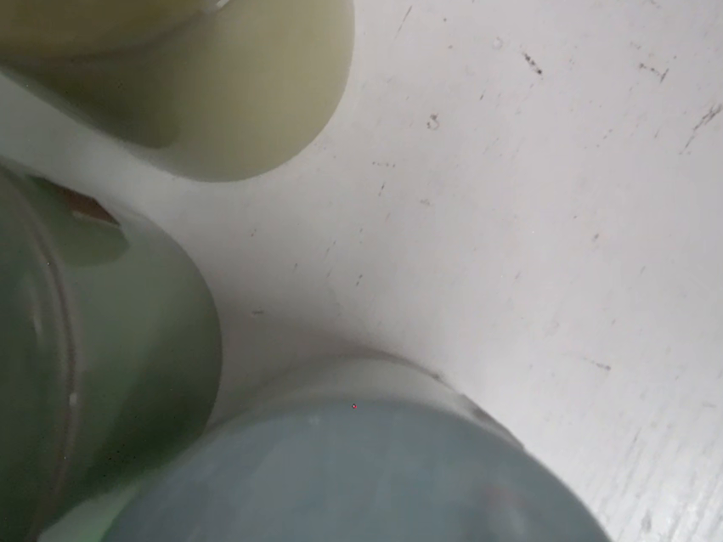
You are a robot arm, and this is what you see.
<question>the depth at the spot at (x=60, y=53) in millimetres? No need to be exact.</question>
<answer>82</answer>
<question>What's the depth to the spot at (x=528, y=52) in millimetres? No need to be exact.</question>
<answer>165</answer>
<question>Tell me the distance between the camera and the spot at (x=38, y=362). Use millimetres. No need to be exact.</question>
<answer>78</answer>
<question>The spot at (x=27, y=31) is how far from the camera in millimetres? No need to be exact.</question>
<answer>80</answer>
<question>Which one's further back, the spot at (x=63, y=386) or the spot at (x=555, y=419)?</question>
<answer>spot at (x=555, y=419)</answer>
